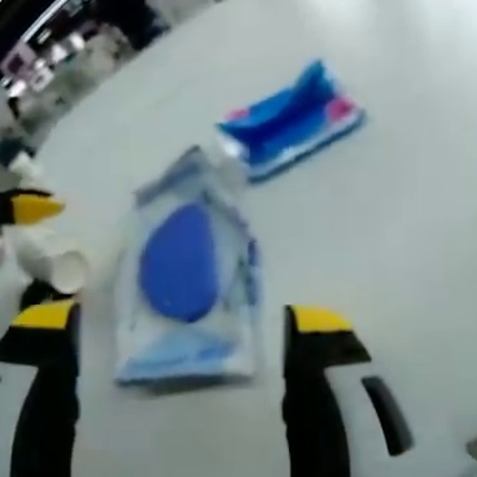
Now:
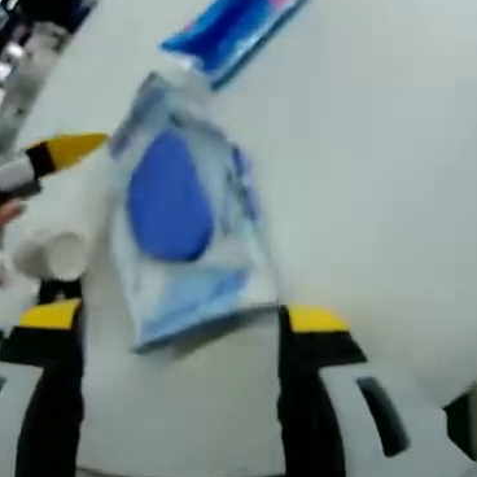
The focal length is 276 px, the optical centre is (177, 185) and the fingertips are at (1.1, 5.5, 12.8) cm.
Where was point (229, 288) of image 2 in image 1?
[216, 355]
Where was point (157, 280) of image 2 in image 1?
[151, 328]
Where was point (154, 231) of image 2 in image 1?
[159, 286]
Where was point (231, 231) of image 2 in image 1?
[230, 308]
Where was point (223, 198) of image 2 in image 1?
[231, 279]
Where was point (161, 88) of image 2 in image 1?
[200, 164]
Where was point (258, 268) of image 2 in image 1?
[245, 346]
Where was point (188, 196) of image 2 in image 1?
[199, 267]
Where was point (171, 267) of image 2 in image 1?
[167, 321]
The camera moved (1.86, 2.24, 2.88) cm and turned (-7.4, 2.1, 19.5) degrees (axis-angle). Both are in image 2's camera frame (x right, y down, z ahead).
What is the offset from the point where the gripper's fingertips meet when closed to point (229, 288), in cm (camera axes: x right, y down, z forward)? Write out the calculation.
Same point in image 1: (216, 355)
Lens distortion: too large to triangulate
Depth by eye: about 14.2 cm
Right of the camera: about 2.9 cm
Down from the camera: about 5.7 cm
Offset = (right, down, depth) - fingertips = (2.9, 5.7, 14.2) - (1.1, 5.5, 12.8) = (1.8, 0.2, 1.4) cm
Is that point where the fingertips would close? maybe
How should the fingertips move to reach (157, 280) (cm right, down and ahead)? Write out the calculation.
Same point in image 1: (151, 328)
Lens distortion: too large to triangulate
Depth by eye: about 18.5 cm
Right of the camera: about -1.4 cm
Down from the camera: about 6.7 cm
Offset = (right, down, depth) - fingertips = (-1.4, 6.7, 18.5) - (1.1, 5.5, 12.8) = (-2.5, 1.2, 5.7) cm
Is that point where the fingertips would close? no
